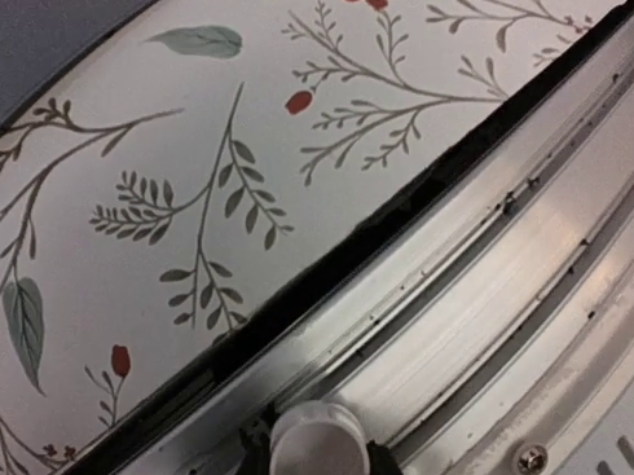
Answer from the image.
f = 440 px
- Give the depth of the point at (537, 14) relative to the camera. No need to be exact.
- 0.13 metres
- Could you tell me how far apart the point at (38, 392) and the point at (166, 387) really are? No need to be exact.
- 0.04 metres
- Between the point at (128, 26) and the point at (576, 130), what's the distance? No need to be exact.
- 0.15 metres
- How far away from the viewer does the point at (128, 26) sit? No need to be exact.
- 0.12 metres
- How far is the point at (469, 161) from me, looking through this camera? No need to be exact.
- 0.12 metres
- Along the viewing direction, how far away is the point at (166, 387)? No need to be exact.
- 0.11 metres
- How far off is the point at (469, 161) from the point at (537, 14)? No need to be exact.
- 0.07 metres
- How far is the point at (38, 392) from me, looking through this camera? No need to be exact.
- 0.11 metres
